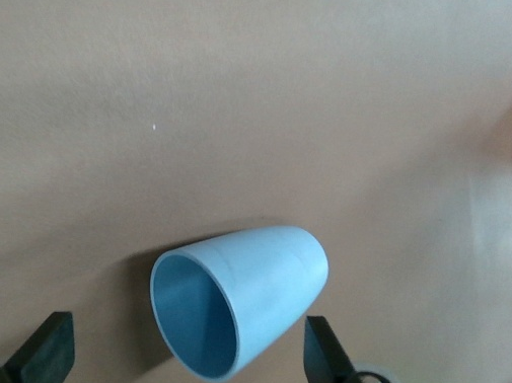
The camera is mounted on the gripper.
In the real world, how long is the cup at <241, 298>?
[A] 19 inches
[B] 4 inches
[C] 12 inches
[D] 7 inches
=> B
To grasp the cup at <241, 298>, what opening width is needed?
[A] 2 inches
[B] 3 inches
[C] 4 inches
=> B
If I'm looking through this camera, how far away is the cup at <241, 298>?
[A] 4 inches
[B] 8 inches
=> B
